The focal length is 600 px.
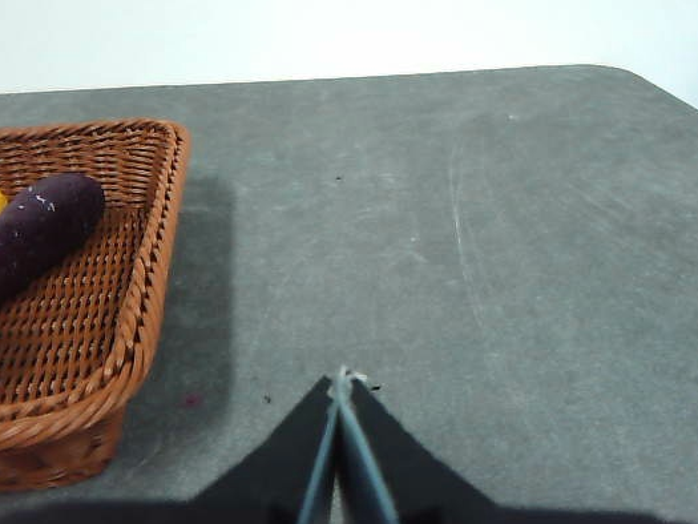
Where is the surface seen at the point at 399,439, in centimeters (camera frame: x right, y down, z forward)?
(0.8, 2.9, 9.7)

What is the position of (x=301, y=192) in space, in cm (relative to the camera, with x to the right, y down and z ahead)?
(-3.7, -5.4, 46.7)

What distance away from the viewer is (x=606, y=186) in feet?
1.529

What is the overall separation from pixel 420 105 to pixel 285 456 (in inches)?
22.97

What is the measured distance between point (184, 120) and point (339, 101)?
16.3cm

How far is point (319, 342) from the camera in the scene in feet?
1.050

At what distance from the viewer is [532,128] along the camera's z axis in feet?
1.877

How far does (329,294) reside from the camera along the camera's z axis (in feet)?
1.167

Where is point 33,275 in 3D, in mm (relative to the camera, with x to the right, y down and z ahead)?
(-177, 8, 337)

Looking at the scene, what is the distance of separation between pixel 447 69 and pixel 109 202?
456mm

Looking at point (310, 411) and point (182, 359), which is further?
point (182, 359)

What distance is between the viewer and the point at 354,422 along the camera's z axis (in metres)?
0.103

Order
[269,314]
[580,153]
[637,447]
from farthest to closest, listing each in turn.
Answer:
[580,153]
[269,314]
[637,447]

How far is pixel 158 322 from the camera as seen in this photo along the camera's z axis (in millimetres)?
240

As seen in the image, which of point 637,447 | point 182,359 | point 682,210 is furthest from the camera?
point 682,210

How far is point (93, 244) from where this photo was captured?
383 mm

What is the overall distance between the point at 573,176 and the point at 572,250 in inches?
4.53

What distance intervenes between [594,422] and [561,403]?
0.64 inches

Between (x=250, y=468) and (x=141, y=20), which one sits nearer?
(x=250, y=468)

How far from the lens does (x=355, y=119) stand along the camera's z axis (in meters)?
0.601

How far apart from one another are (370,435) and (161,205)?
247 mm

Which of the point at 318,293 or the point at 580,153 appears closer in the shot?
the point at 318,293

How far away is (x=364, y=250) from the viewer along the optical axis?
1.297 ft
